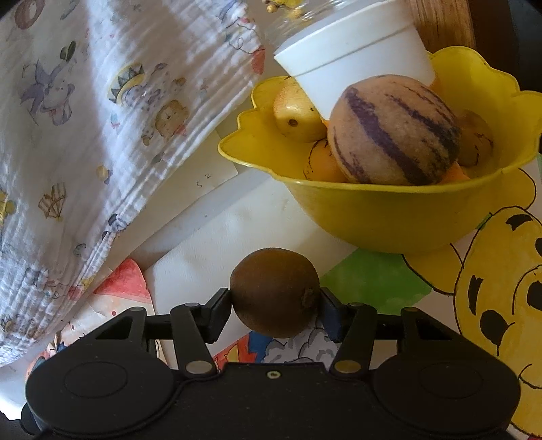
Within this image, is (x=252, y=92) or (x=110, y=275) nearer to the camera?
(x=252, y=92)

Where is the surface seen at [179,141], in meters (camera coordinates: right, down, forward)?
(-0.078, -0.076, 0.191)

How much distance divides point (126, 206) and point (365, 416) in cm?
22.6

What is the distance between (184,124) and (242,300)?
0.483 feet

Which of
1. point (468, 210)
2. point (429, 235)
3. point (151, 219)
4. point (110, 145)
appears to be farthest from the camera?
point (151, 219)

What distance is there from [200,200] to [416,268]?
0.702 feet

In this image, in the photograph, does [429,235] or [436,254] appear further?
[436,254]

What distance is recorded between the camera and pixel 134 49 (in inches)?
5.01

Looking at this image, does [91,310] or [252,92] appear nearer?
[252,92]

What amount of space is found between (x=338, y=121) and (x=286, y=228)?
0.470ft

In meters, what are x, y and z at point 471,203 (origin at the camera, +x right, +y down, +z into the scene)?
(0.091, -0.014, 0.090)

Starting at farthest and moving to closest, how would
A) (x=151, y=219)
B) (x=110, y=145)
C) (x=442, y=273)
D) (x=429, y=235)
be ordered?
1. (x=151, y=219)
2. (x=110, y=145)
3. (x=442, y=273)
4. (x=429, y=235)

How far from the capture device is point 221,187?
26.4 cm

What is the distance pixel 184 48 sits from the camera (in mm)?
147

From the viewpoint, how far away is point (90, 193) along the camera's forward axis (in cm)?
17.9

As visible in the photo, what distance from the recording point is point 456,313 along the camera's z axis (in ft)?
0.396

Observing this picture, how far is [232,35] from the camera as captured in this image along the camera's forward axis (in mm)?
156

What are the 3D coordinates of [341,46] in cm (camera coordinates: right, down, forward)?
(2.8, -7.7, 8.2)

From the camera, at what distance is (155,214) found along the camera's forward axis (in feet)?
0.780

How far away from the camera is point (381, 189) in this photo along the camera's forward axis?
0.076 meters

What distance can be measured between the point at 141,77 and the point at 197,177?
0.118 m

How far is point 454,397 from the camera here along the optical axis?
0.037 meters

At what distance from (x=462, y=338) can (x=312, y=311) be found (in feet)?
0.257
